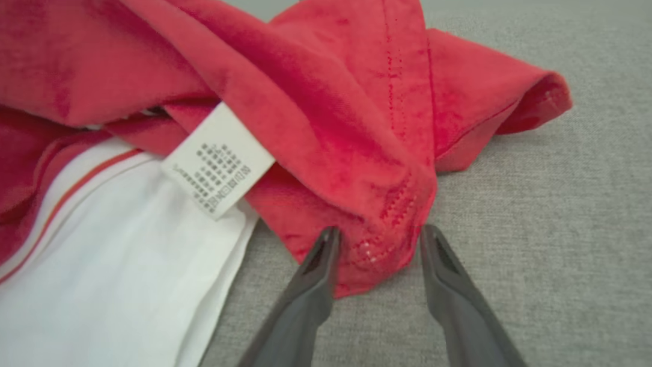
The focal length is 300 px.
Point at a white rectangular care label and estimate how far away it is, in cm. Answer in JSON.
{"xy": [218, 160], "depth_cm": 9.6}
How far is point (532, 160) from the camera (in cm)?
12.8
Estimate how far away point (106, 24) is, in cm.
10.2
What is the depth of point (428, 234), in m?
0.095
